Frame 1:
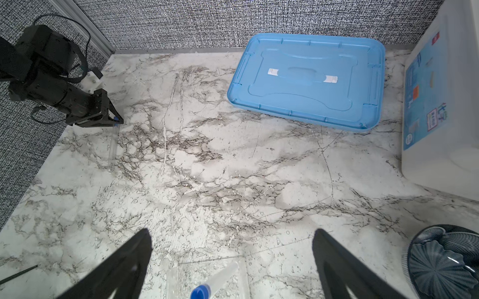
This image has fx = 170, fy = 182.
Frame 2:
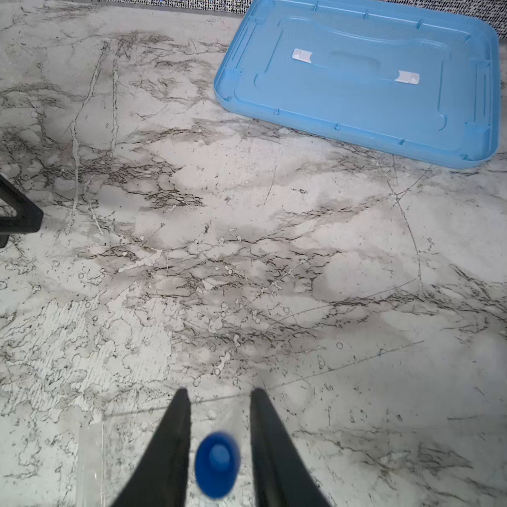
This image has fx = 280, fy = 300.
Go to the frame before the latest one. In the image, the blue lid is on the right.
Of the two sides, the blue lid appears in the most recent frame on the right.
